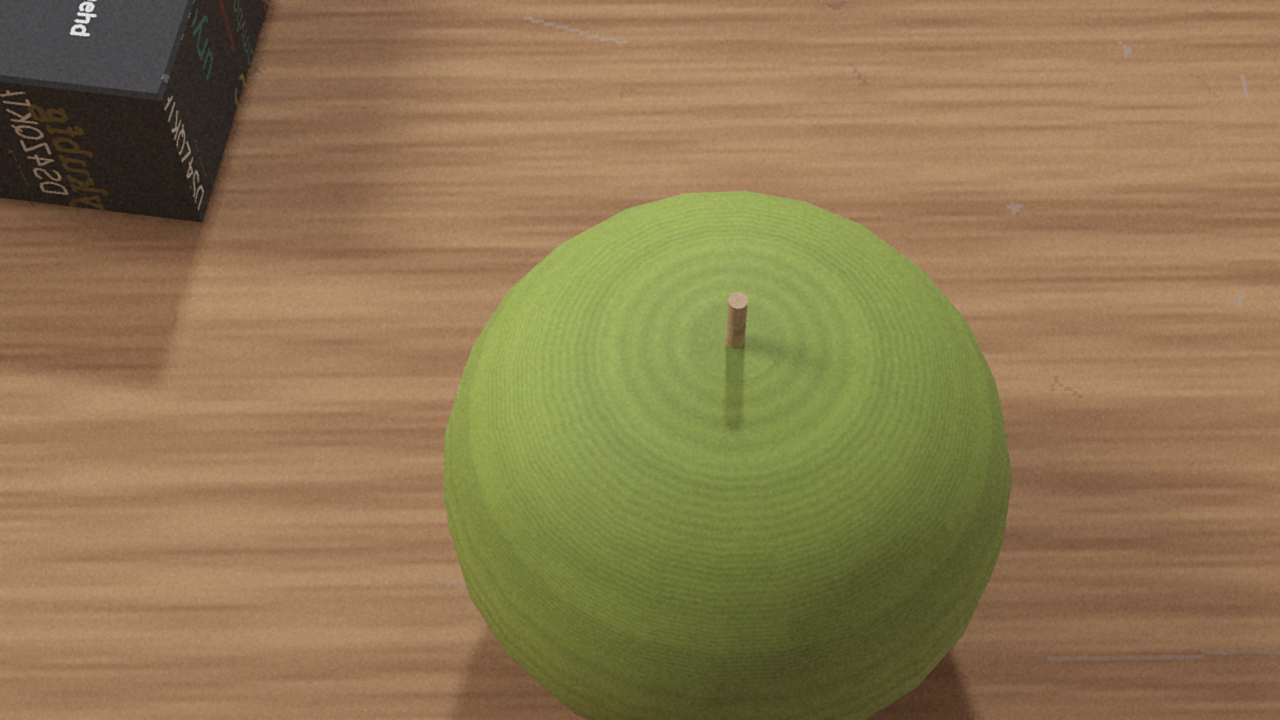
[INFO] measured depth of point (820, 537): 27 centimeters.
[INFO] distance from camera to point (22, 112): 35 centimeters.
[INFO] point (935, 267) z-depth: 37 centimeters.
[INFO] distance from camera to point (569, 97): 39 centimeters.
